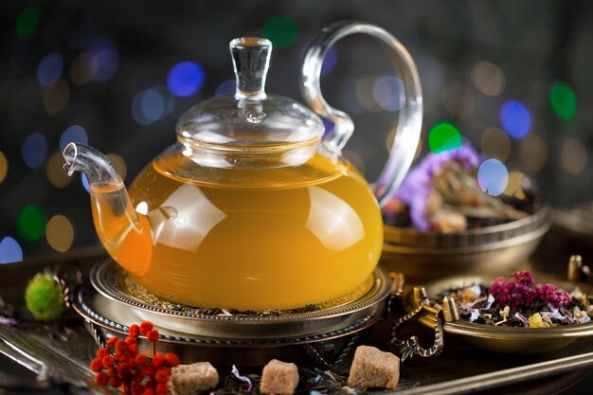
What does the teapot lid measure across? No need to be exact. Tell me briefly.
I'd estimate 70 mm.

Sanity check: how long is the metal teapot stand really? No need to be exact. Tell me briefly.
It comes to about 157 mm.

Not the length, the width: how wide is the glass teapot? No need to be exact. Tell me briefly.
Somewhere near 173 mm.

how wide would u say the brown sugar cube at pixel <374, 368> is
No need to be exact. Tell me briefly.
Close to 19 mm.

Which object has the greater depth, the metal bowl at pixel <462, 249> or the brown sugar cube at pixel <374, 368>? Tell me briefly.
The metal bowl is the farther one.

